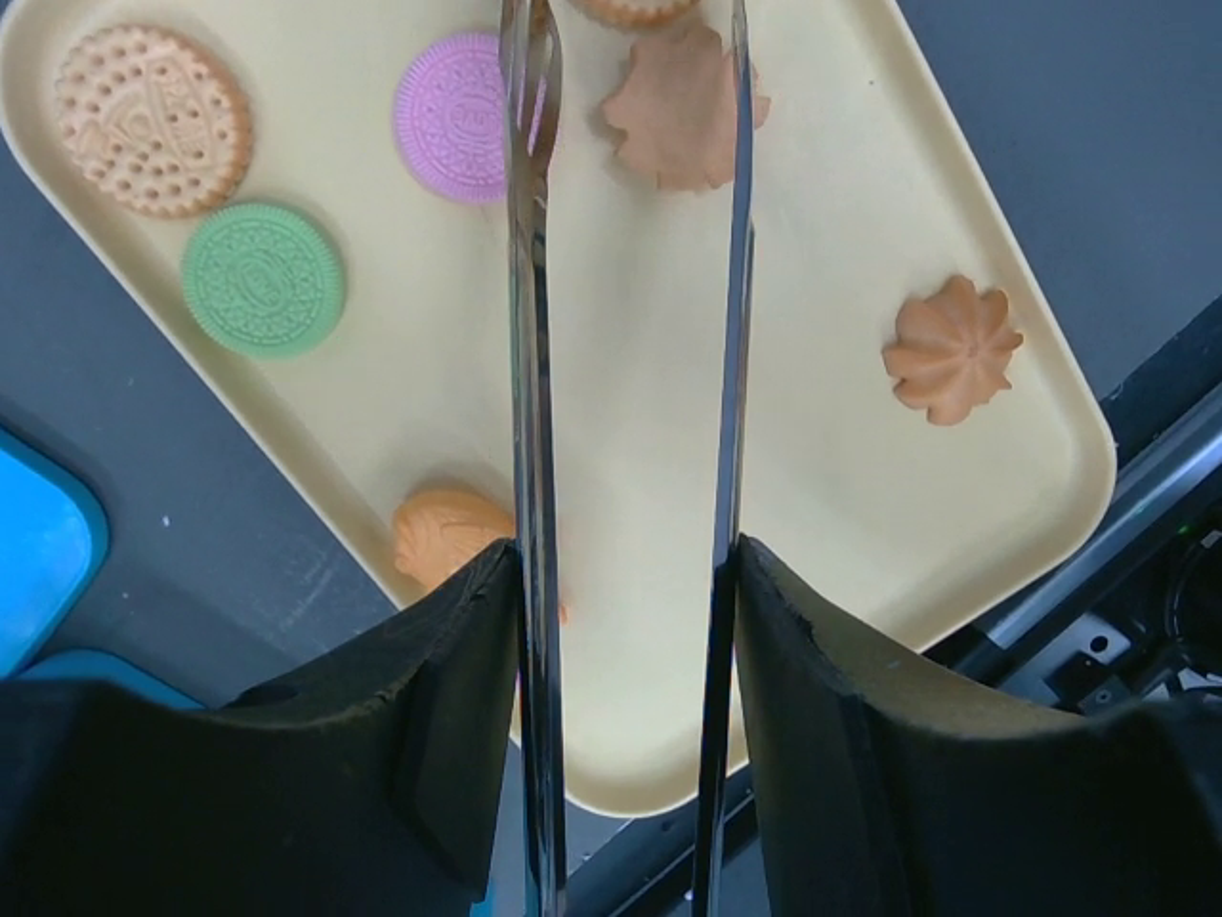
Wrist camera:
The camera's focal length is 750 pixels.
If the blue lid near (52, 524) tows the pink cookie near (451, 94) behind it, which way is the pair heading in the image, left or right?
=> left
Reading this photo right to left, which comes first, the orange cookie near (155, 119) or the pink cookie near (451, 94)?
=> the pink cookie
